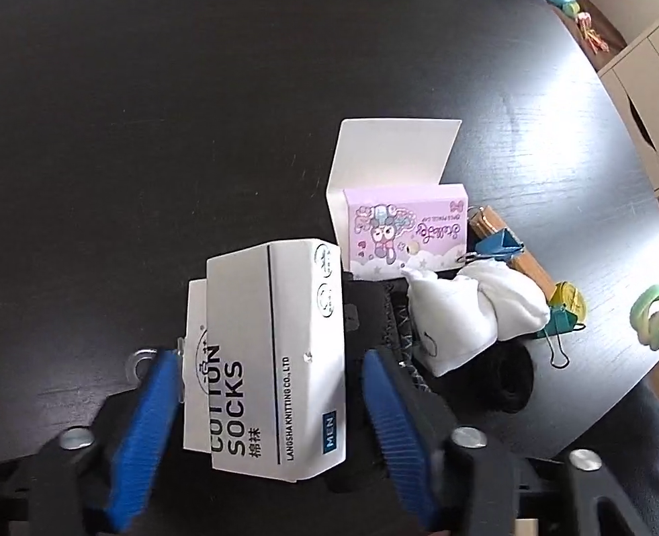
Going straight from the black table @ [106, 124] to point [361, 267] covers 13.5 centimeters.
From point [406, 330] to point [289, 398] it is 6.6 centimeters.
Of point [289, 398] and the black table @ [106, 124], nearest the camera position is point [289, 398].
